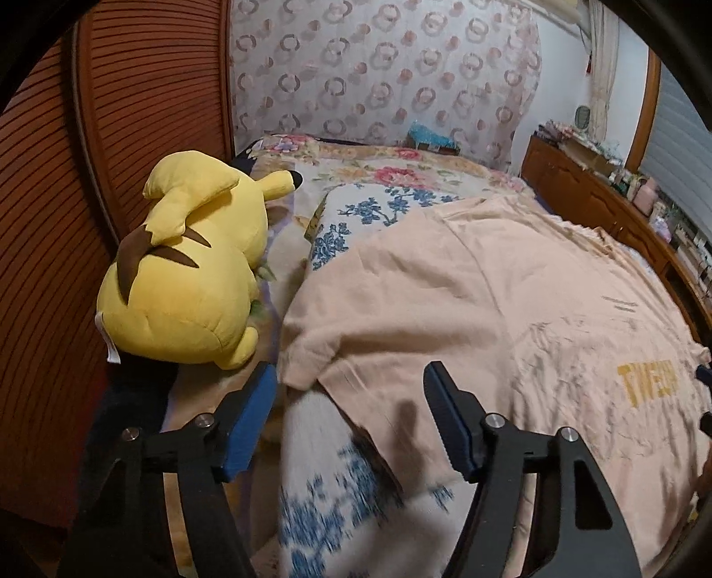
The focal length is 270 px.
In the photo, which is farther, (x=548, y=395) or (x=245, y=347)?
(x=245, y=347)

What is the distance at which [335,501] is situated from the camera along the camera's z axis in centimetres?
10.2

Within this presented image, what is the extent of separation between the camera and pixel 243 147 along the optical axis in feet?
5.61

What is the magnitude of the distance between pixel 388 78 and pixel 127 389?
1994 millimetres

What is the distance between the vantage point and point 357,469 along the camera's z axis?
0.11 metres

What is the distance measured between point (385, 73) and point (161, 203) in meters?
1.76

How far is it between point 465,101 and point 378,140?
71.0 cm

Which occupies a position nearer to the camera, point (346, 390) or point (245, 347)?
point (346, 390)

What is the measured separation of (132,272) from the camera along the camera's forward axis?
0.827 ft

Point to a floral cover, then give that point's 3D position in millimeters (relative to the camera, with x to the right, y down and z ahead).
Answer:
(378, 195), at (32, -113, 286)

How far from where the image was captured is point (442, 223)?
0.25 metres

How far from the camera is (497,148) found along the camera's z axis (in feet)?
5.34

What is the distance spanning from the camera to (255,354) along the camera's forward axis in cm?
41.3

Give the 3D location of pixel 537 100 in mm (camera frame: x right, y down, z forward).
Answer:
(1399, -1481, 1265)

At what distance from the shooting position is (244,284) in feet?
1.30

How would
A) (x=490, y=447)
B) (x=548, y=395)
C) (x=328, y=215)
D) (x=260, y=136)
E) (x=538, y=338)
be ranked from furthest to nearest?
(x=260, y=136) > (x=328, y=215) > (x=538, y=338) > (x=548, y=395) > (x=490, y=447)

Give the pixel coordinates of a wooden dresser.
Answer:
(600,209)

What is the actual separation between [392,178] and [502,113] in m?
1.38

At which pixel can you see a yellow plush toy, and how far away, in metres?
(187, 275), 0.290 metres

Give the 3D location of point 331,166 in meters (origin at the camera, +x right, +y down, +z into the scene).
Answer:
(-0.068, -0.521, 0.991)
